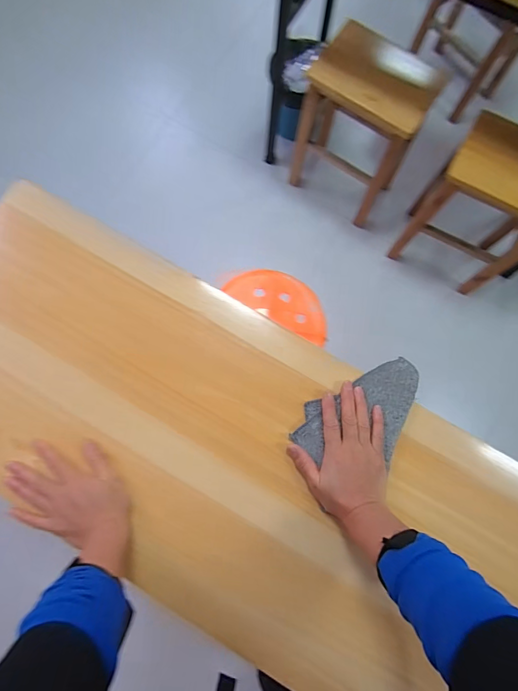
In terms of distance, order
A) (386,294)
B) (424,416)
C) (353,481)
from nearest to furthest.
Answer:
(353,481), (424,416), (386,294)

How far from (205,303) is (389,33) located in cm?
132.8

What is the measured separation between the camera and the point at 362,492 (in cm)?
46.0

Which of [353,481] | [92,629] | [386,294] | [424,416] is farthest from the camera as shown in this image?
[386,294]

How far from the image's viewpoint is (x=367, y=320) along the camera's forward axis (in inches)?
59.75

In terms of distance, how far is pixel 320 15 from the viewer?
116.4cm

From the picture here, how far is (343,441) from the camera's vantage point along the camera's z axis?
48.8cm

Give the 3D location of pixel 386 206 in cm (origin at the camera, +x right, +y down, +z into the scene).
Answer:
(46.8, -51.0, 133.7)

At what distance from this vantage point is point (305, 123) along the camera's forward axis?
1.108m

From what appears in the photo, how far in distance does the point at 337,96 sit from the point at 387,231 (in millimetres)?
544

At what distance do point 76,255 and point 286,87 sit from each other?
1071 millimetres

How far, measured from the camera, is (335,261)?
4.578 ft

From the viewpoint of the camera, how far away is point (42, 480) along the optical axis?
45.7 cm

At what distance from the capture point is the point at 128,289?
547 mm

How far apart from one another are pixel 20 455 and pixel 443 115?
5.823 feet

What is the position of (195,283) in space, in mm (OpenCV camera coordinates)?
(-97, -94, 556)

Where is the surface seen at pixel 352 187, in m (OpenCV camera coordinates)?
(0.353, -0.593, 1.372)

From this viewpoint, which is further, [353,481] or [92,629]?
[353,481]

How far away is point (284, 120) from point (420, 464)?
1232 mm

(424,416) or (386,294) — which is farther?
(386,294)

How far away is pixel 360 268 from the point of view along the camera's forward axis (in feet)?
4.691

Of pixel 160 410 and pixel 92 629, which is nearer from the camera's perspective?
pixel 92 629

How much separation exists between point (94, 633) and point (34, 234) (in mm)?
516
